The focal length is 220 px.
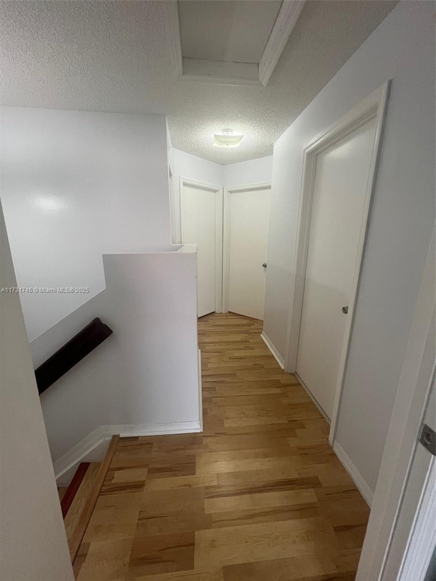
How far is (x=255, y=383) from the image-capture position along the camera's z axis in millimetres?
2016

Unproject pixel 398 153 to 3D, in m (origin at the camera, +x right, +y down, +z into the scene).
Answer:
(0.77, -0.58, 0.92)

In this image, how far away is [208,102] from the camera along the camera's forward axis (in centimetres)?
166

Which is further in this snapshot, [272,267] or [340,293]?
[272,267]

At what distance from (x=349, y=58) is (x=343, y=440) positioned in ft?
7.25

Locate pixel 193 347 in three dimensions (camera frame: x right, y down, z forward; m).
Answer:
(-0.16, 0.38, 1.44)

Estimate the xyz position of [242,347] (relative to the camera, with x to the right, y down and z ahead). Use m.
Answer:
(0.29, 0.70, 2.64)

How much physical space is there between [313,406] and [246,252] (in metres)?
2.27

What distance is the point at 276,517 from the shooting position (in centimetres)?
106

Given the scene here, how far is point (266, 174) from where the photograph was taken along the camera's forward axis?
2.91 metres

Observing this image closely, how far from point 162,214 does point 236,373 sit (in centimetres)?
171

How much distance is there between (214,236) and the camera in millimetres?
3512

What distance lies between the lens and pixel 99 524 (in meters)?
1.04

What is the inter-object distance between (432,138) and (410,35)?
0.46 metres

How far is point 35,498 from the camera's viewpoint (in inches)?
24.0

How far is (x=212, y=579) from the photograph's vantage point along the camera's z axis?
88cm

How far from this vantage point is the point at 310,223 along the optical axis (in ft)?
5.93

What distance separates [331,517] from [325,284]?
1.32 m

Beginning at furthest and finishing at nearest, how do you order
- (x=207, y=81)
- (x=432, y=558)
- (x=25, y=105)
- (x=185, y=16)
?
(x=25, y=105) → (x=207, y=81) → (x=185, y=16) → (x=432, y=558)

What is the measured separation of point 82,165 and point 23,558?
2.35 m

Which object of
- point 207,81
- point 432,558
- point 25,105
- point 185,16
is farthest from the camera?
point 25,105

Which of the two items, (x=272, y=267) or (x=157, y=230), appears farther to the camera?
(x=272, y=267)

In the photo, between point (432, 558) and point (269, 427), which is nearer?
point (432, 558)
